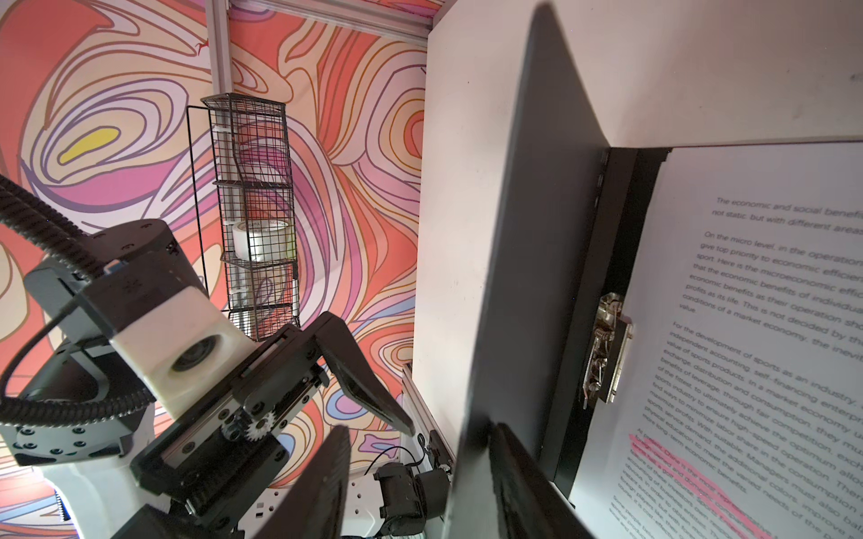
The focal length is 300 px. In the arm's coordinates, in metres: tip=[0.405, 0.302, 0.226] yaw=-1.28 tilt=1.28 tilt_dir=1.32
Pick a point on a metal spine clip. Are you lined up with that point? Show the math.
Metal spine clip: pixel (608, 350)
Where the gripper would land if lowered straight down: (772, 372)
Error right in the image ≈ -0.095 m
Error up in the image ≈ -0.007 m (as if seen from straight overhead; perspective puts the point's pixel above the landing spot)
Image right, in the arm's axes = (cos(yaw), sin(yaw)) = (cos(-1.28), sin(-1.28)) = (0.287, -0.958)
Image up, in the arm's axes = (-sin(yaw), cos(yaw)) = (0.958, 0.287)
Move = error right × image right + error up × image up = -0.095 × (0.287, -0.958) + (-0.007) × (0.958, 0.287) = (-0.034, 0.089) m
New position = tip + move = (0.405, 0.302) + (-0.034, 0.089) = (0.371, 0.391) m
Distance to move = √((-0.034)² + 0.089²) = 0.095 m
Lined up (within 0.02 m)? 0.095 ≥ 0.02, so no
